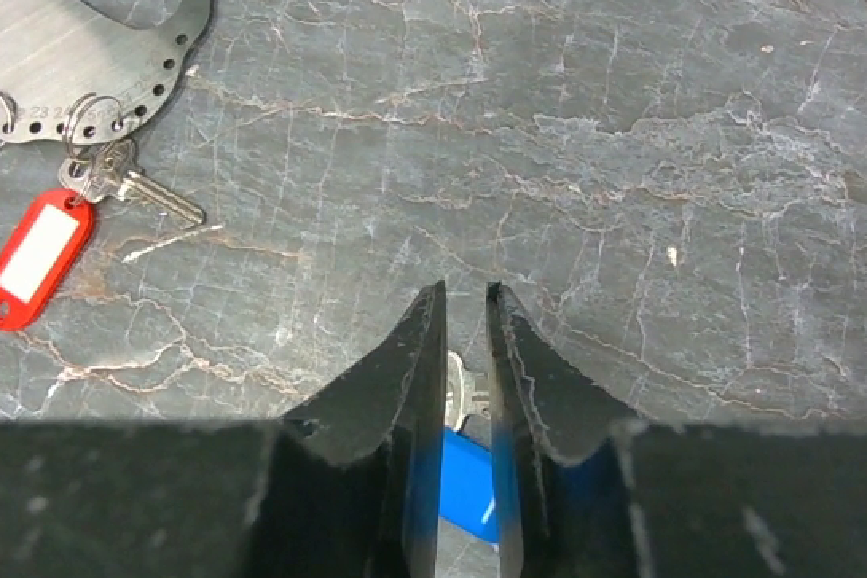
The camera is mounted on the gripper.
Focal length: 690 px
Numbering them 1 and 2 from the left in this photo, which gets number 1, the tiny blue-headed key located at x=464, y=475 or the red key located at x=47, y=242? The red key
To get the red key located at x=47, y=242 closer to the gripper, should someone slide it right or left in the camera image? Right
